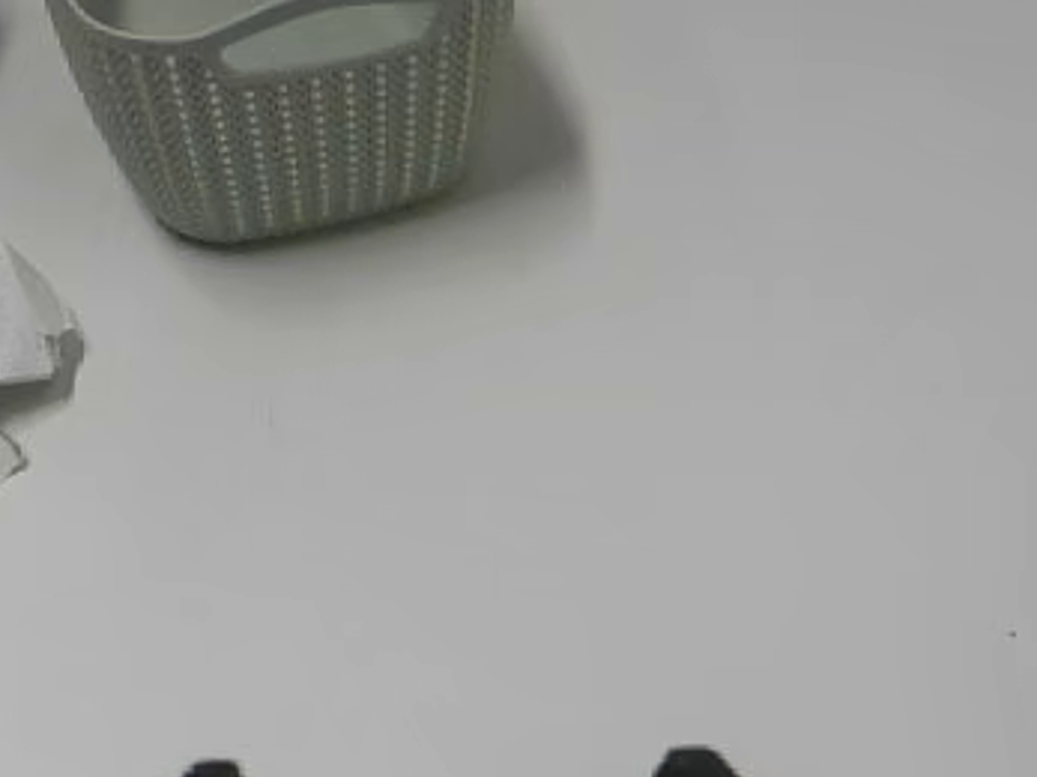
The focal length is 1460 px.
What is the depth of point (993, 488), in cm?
43.6
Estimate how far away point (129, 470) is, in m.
0.444
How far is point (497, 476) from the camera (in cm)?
44.1
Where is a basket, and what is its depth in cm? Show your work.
Pixel: (282, 58)
Endpoints: (73, 71), (488, 71)
Size in pixels = 488 - 73 = 415 px
Physical size ~ 13.2 cm
Depth = focal length * physical size / size in pixels = 1460 * 13.2 / 415 = 46.4 cm
